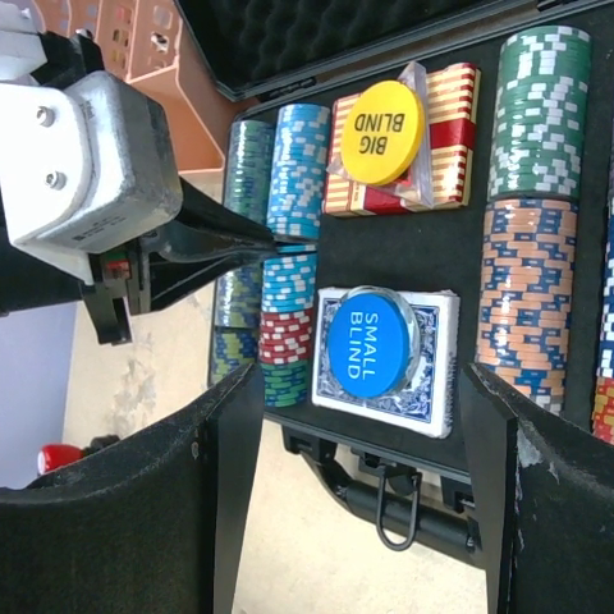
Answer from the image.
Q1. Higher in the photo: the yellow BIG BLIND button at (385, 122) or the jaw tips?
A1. The yellow BIG BLIND button at (385, 122)

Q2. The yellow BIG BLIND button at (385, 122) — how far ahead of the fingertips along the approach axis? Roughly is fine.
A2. 15 cm

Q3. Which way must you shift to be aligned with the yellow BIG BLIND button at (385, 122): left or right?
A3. Right

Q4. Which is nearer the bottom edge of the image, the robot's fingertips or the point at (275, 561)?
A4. The point at (275, 561)

